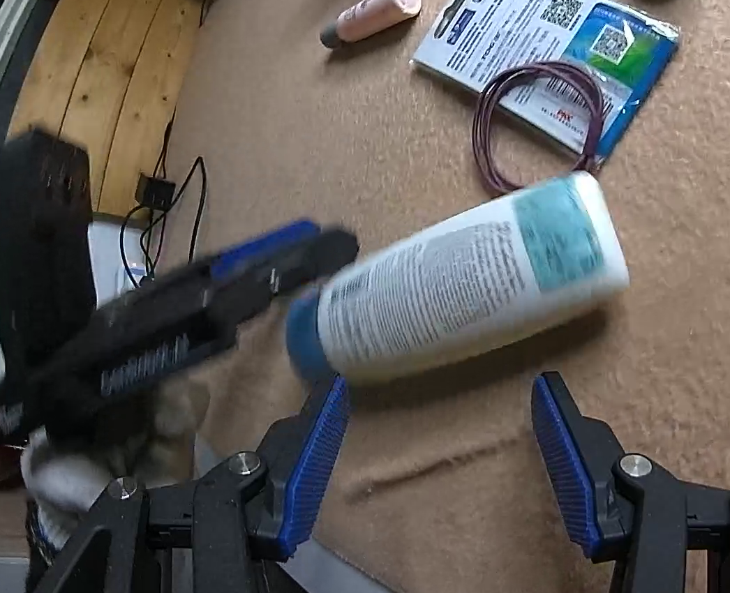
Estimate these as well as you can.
Estimate depth: the spot at pixel column 258, row 335. (Unit: m) Leave out the unit. Answer: 0.282
Which sits closer to the camera, the spot at pixel column 495, row 571 or the spot at pixel column 574, row 299, in this frame? Answer: spot at pixel column 574, row 299
How far off is the spot at pixel column 589, row 514 from whoever took this picture, in m? Leave out the unit. Answer: 0.064
Which is further off, the spot at pixel column 504, row 99 or the spot at pixel column 643, row 264? Answer: spot at pixel column 504, row 99
Has the spot at pixel column 188, row 325 got more than 0.2 m of space between it and the camera? Answer yes or no. Answer: No.
Next, the distance between the spot at pixel column 643, row 264 and the spot at pixel column 589, row 514. (Unit: m) Leave out the unit. Answer: 0.077
